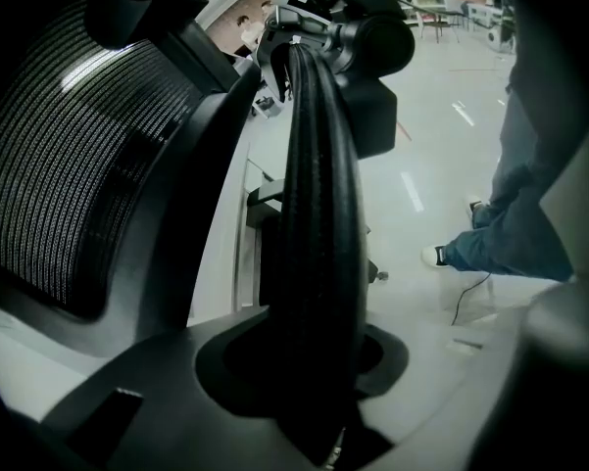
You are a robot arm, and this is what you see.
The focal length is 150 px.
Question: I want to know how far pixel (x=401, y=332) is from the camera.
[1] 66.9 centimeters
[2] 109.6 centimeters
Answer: 1

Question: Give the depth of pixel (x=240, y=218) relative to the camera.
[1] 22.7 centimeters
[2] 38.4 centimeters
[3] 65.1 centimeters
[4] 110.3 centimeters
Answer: 3

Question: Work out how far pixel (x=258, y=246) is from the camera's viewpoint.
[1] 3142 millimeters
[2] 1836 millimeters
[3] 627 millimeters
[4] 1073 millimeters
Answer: 4

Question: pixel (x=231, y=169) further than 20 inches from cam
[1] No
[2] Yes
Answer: 2

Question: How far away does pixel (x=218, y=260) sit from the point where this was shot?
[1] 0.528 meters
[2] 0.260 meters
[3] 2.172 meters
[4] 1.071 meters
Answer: 1

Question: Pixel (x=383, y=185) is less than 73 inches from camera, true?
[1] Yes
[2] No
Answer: 1

